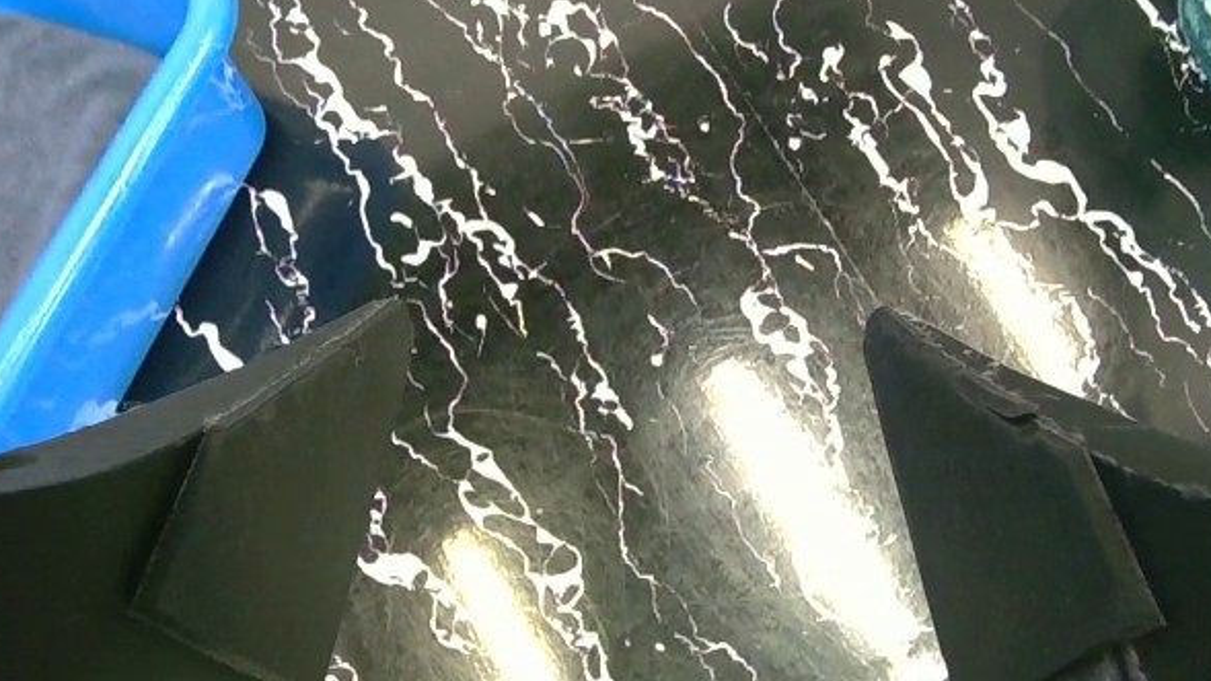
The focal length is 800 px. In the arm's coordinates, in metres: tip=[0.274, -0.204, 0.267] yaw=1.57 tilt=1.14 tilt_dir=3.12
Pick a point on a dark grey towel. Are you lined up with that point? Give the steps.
Dark grey towel: pixel (38, 118)
Going straight down, the gripper lands at: (619, 405)
Error right in the image ≈ -0.297 m
Error up in the image ≈ 0.135 m
Image right, in the arm's axes = (cos(yaw), sin(yaw)) = (cos(1.57), sin(1.57)) = (0.001, 1.000)
Image up, in the arm's axes = (-sin(yaw), cos(yaw)) = (-1.000, 0.001)
Move = error right × image right + error up × image up = -0.297 × (0.001, 1.000) + 0.135 × (-1.000, 0.001) = (-0.135, -0.297) m
Goal = tip + move = (0.274, -0.204) + (-0.135, -0.297) = (0.139, -0.501) m
Distance to move = √((-0.135)² + (-0.297)²) = 0.326 m
Lined up (within 0.02 m)? 0.326 ≥ 0.02, so no
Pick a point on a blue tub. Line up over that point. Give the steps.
Blue tub: pixel (140, 138)
Going straight down, the gripper lands at: (619, 405)
Error right in the image ≈ -0.176 m
Error up in the image ≈ 0.084 m
Image right, in the arm's axes = (cos(yaw), sin(yaw)) = (cos(1.57), sin(1.57)) = (0.001, 1.000)
Image up, in the arm's axes = (-sin(yaw), cos(yaw)) = (-1.000, 0.001)
Move = error right × image right + error up × image up = -0.176 × (0.001, 1.000) + 0.084 × (-1.000, 0.001) = (-0.084, -0.176) m
Goal = tip + move = (0.274, -0.204) + (-0.084, -0.176) = (0.190, -0.380) m
Distance to move = √((-0.084)² + (-0.176)²) = 0.195 m
Lined up before moving (within 0.02 m)? 0.195 ≥ 0.02, so no
